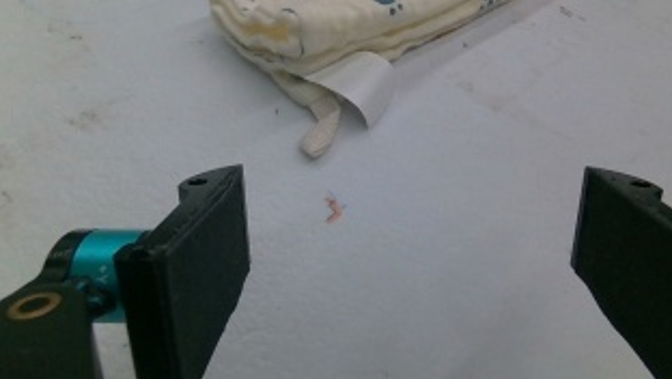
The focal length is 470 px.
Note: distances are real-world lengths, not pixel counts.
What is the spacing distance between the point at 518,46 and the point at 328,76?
0.11 m

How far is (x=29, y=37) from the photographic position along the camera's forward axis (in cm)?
22.3

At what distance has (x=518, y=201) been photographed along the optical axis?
17.8cm

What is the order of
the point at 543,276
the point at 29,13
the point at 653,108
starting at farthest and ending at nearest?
the point at 29,13 > the point at 653,108 > the point at 543,276

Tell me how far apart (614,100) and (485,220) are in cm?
10.4

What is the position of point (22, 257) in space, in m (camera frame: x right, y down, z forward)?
(-0.101, 0.022, 0.158)

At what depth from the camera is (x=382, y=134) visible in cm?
19.5

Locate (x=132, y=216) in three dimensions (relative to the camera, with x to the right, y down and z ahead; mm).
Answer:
(-71, 9, 169)

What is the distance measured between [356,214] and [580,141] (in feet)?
0.35

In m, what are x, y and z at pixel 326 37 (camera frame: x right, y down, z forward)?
(-0.004, -0.060, 0.184)

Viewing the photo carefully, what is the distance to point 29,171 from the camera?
17.8 centimetres

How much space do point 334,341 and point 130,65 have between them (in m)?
0.15

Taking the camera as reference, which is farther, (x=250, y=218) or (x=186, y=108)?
(x=186, y=108)

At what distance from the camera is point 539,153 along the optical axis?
19.2 centimetres

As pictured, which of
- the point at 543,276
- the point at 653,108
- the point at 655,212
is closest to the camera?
the point at 655,212

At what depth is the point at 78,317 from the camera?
0.06 meters

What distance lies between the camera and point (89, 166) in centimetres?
18.0

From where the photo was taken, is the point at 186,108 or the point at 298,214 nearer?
the point at 298,214

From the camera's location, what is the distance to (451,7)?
8.89 inches

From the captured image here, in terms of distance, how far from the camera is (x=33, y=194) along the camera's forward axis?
172mm

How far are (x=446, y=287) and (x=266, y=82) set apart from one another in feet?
0.39

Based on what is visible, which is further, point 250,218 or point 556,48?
point 556,48

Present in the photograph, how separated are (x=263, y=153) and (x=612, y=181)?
5.08 inches
